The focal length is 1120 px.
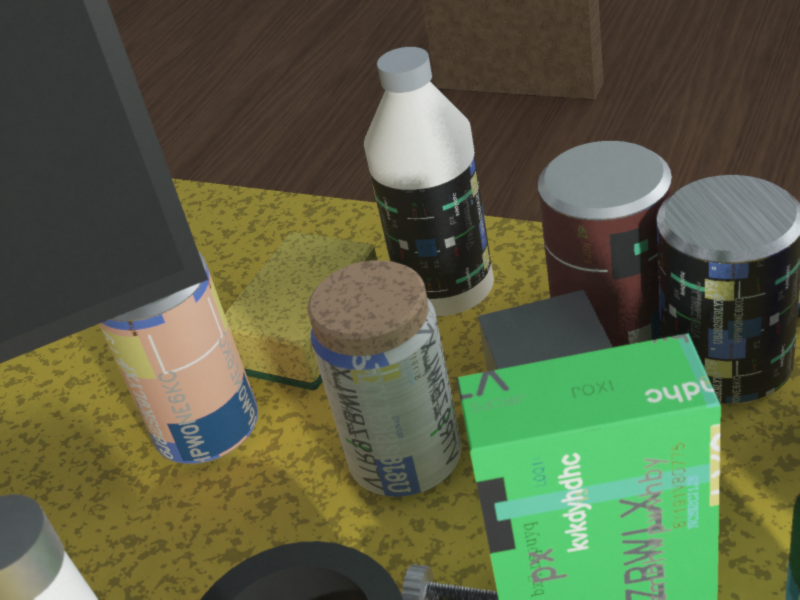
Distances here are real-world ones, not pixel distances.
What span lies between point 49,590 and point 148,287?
0.720ft

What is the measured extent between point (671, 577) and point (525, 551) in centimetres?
6.5

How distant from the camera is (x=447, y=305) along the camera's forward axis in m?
0.720

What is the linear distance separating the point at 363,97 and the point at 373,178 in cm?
176.3

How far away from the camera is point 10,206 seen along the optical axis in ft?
1.581

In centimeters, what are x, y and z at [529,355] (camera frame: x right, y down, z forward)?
(6.9, 3.0, 59.5)

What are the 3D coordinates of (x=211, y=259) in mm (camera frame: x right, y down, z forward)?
(-138, -30, 818)

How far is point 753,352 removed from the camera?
1.953ft

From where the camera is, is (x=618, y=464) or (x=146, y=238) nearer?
(x=618, y=464)

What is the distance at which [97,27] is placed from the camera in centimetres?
45.6

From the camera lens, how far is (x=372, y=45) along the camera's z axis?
2582 millimetres

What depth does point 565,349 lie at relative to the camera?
593 mm

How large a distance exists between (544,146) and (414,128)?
1.528 meters

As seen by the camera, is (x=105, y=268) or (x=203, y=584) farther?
(x=203, y=584)

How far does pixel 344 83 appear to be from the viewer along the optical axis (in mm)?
2466

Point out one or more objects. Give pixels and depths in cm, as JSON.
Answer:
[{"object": "can", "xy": [607, 233], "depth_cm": 60.7}, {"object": "sponge", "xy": [282, 308], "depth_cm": 69.6}]

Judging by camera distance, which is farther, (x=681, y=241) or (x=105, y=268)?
(x=681, y=241)

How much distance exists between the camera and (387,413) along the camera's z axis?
56.7cm
